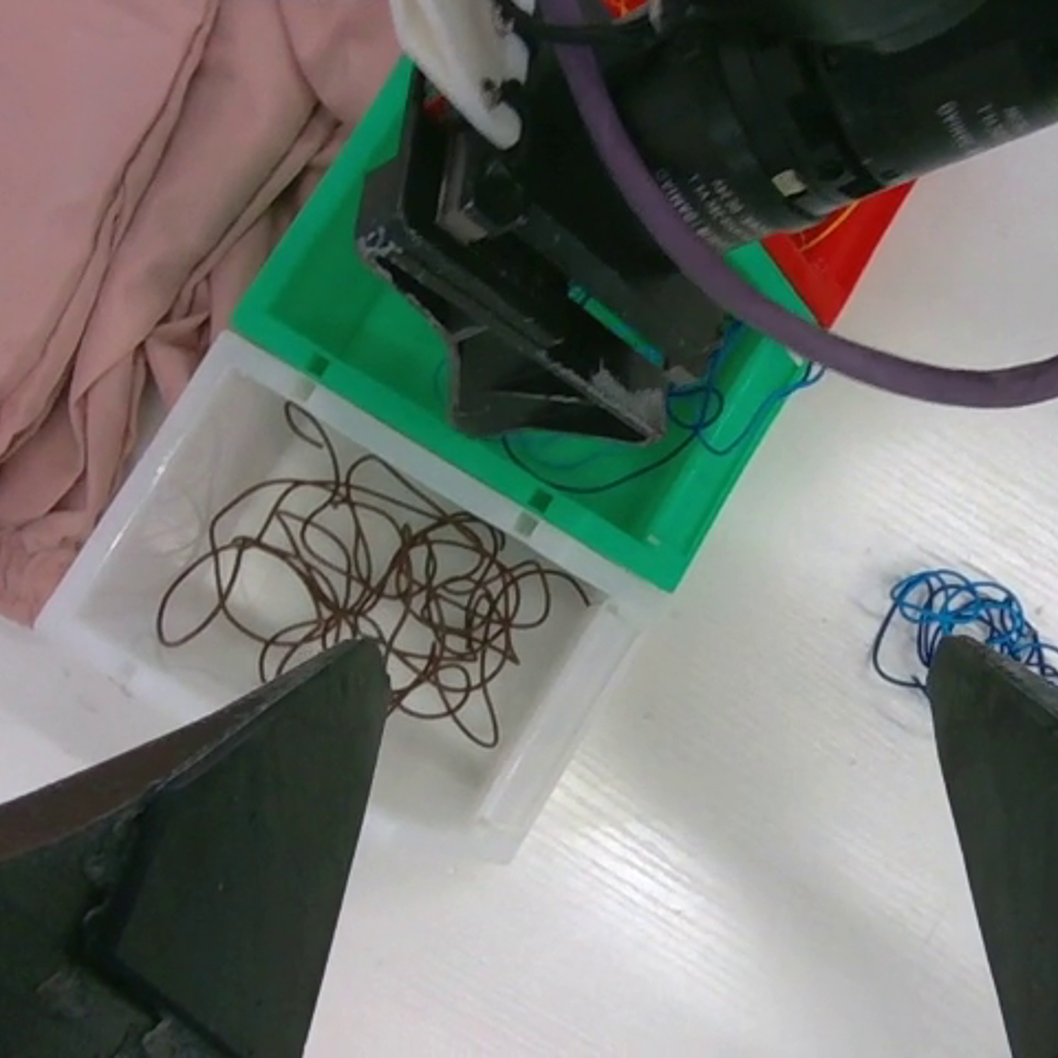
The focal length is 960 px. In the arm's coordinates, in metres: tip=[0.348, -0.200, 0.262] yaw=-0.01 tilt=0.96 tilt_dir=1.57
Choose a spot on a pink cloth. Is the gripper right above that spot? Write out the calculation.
Pink cloth: pixel (18, 170)
Where the gripper would land: (666, 623)
Offset right in the image ≈ -0.234 m
Offset up in the image ≈ 0.166 m
Image right, in the arm's axes = (cos(yaw), sin(yaw)) = (cos(-0.01), sin(-0.01)) = (1.000, -0.010)
Image up, in the arm's axes = (-sin(yaw), cos(yaw)) = (0.010, 1.000)
Move = offset right * image right + offset up * image up = -0.234 * (1.000, -0.010) + 0.166 * (0.010, 1.000) = (-0.232, 0.168) m
Goal = tip + move = (0.348, -0.200) + (-0.232, 0.168) = (0.116, -0.032) m
Distance to move = sqrt((-0.232)^2 + 0.168^2) = 0.286 m
Lined up (within 0.02 m)? 0.286 >= 0.02, so no
